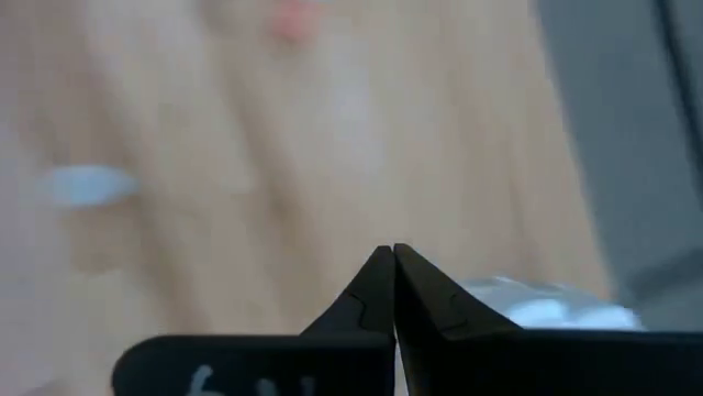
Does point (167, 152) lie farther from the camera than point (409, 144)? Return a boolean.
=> true
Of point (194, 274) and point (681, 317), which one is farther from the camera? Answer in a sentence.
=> That would be point (681, 317).
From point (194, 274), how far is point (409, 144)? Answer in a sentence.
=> It's about 253 millimeters.
